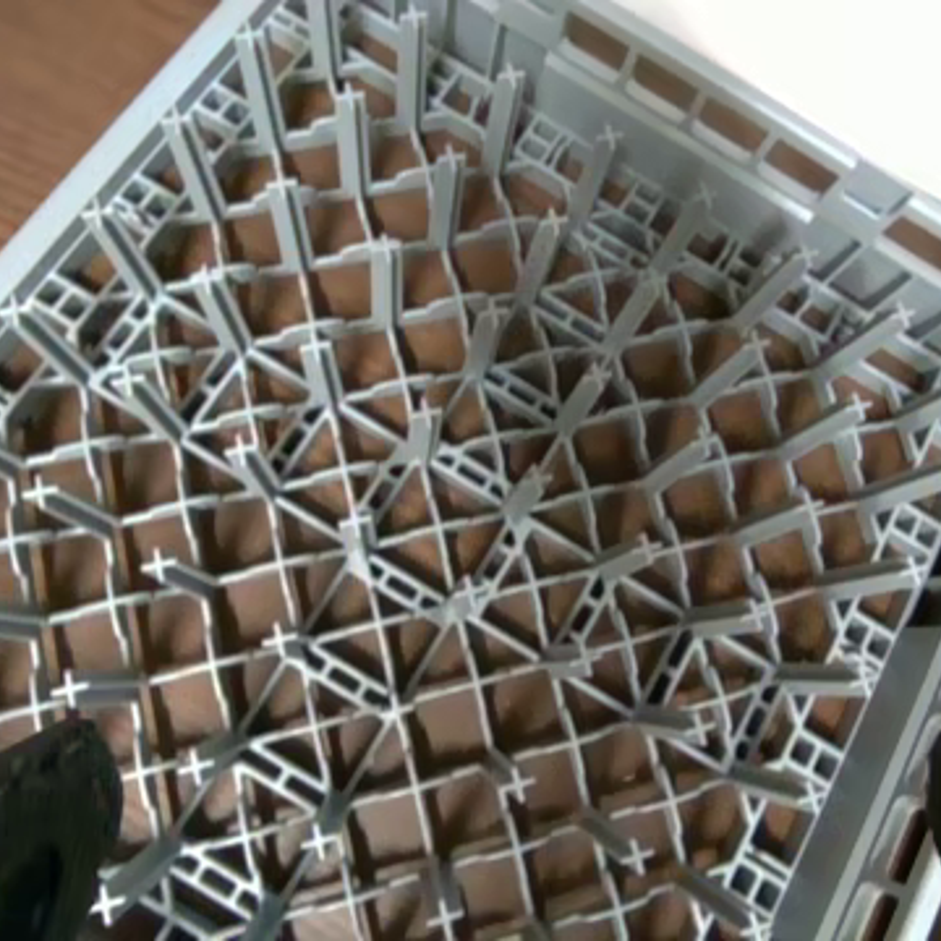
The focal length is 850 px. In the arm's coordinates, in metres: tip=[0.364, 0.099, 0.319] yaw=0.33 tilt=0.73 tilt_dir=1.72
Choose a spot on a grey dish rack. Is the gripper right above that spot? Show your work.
Grey dish rack: pixel (477, 456)
Going straight down, the gripper lands at: (404, 713)
Gap right in the picture ≈ 0.032 m
Gap up in the picture ≈ 0.127 m
Picture right, in the arm's axes = (cos(yaw), sin(yaw)) = (cos(0.33), sin(0.33)) = (0.946, 0.324)
Picture up, in the arm's axes = (-sin(yaw), cos(yaw)) = (-0.324, 0.946)
Move = gap right × picture right + gap up × picture up = 0.032 × (0.946, 0.324) + 0.127 × (-0.324, 0.946) = (-0.011, 0.131) m
Target = tip + move = (0.364, 0.099) + (-0.011, 0.131) = (0.353, 0.230) m
Length of the move = √((-0.011)² + 0.131²) = 0.131 m
Lined up (within 0.02 m)? 0.131 ≥ 0.02, so no
